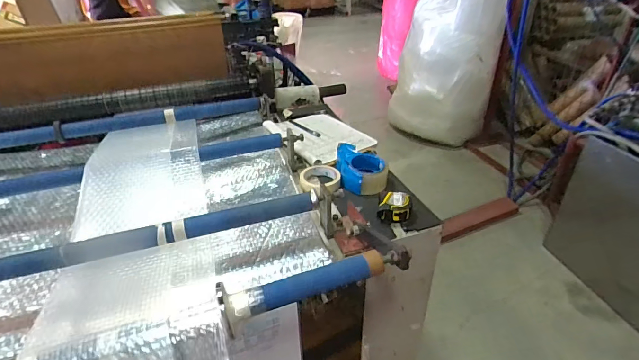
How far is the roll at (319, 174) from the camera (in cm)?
89.9
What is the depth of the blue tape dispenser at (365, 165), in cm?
89.1
